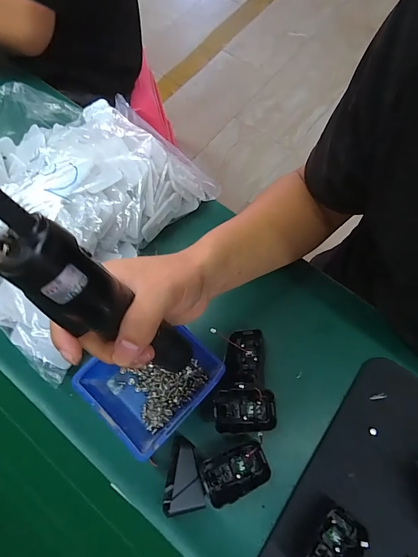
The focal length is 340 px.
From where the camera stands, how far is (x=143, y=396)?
0.40 meters

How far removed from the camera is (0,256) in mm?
165

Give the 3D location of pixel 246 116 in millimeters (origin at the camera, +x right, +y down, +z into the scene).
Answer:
(160, -696, 1467)

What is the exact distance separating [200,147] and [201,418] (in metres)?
1.33

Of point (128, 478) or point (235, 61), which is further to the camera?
point (235, 61)

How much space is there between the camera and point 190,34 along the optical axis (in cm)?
176.9

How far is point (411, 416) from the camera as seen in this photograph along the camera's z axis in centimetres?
37.6

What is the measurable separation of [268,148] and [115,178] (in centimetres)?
117.2

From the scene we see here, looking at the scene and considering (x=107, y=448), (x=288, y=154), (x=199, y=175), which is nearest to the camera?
(x=107, y=448)

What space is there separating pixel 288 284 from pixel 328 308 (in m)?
0.06

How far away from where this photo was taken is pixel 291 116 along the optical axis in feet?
4.89

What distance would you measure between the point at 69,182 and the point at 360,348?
1.280 ft

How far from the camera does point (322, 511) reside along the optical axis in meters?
0.35

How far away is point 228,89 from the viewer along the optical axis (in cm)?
157.5

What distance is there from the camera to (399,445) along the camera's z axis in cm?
36.6

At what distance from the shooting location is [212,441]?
1.248 ft

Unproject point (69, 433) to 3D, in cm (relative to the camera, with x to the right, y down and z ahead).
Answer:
(-15.8, 17.5, 38.6)

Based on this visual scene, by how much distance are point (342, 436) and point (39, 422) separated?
0.35m

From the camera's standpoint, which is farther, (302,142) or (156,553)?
(302,142)

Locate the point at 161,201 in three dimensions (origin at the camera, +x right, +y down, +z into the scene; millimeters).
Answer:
(-60, -98, 431)

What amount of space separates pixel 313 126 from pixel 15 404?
1.50 meters

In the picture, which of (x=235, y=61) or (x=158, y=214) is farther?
(x=235, y=61)

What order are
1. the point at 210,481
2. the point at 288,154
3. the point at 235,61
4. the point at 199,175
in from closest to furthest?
the point at 210,481 < the point at 199,175 < the point at 288,154 < the point at 235,61
